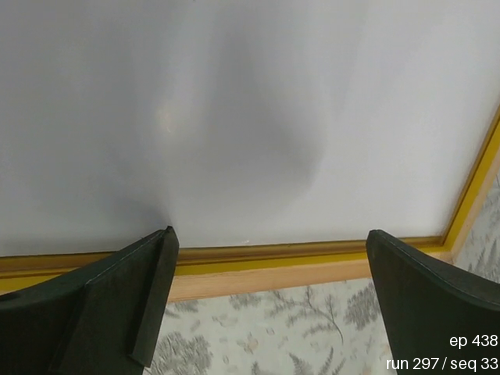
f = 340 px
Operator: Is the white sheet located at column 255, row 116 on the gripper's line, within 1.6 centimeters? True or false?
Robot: false
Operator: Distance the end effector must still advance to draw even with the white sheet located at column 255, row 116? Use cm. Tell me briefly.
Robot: It's 4.4 centimeters.
